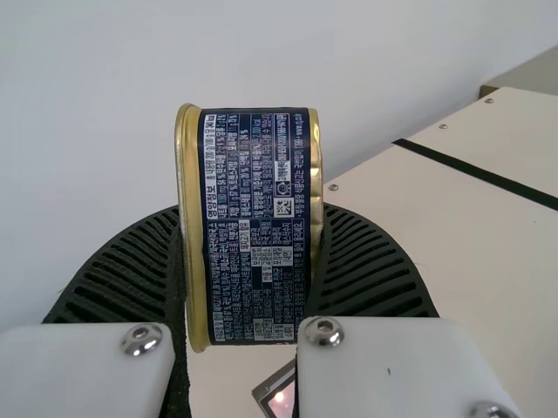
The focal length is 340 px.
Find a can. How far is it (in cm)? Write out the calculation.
Position in the image: (248, 163)
Edges: (245, 109), (258, 343)
Apparent size = sqrt((258 - 245)**2 + (343 - 109)**2) = 234 px
Physical size ~ 8.1 cm
Depth = focal length * physical size / apparent size = 340 * 8.1 / 234 = 11.8 cm
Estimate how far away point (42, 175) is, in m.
0.376
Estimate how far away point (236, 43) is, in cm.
42.7
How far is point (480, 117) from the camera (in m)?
0.598
